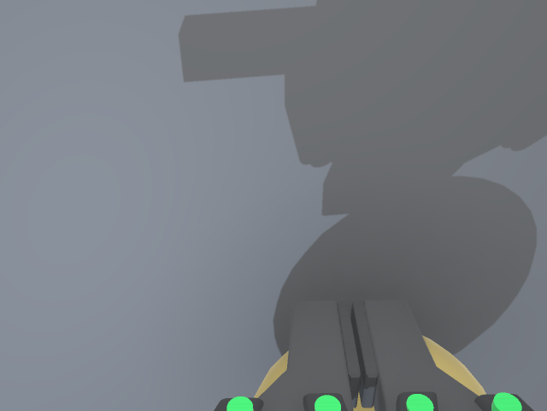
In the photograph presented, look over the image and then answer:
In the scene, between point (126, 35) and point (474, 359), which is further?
point (474, 359)

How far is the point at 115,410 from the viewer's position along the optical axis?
0.170m

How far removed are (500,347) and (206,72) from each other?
128 mm

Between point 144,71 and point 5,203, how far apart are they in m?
0.048

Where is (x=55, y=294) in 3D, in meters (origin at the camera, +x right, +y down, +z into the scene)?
(-0.059, 0.024, 0.139)

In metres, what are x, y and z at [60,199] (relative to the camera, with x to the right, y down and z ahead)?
(-0.050, -0.002, 0.123)

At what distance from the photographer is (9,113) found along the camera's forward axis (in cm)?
11.0

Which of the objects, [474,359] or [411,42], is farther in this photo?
[474,359]

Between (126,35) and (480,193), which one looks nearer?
(126,35)

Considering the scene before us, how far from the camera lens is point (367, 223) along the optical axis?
134 mm

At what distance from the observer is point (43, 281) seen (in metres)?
0.136

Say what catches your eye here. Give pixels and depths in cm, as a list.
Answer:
- tray [264, 189]: 12.6 cm

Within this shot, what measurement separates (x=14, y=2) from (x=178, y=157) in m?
0.044

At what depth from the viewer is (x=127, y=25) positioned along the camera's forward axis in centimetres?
10.1

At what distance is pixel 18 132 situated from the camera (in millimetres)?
112

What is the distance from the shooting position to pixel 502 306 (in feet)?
0.510

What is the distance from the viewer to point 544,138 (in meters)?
0.123

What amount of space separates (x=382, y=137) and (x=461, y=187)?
0.086 ft
